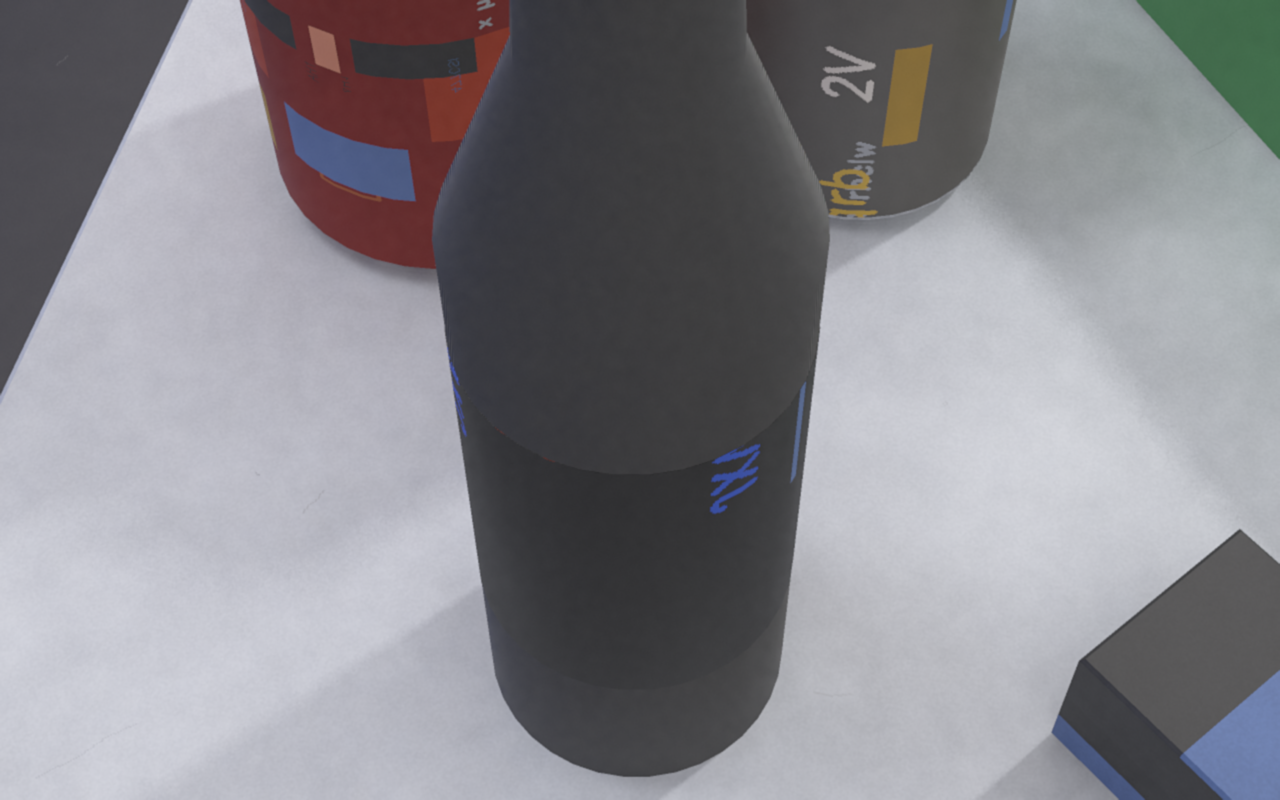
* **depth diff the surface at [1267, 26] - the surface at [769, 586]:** 4.3 in.
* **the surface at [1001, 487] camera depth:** 17.6 in.
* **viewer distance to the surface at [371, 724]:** 16.4 in.
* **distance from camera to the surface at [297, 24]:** 16.4 in.
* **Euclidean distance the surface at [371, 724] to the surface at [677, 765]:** 2.5 in.
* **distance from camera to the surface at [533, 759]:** 16.2 in.
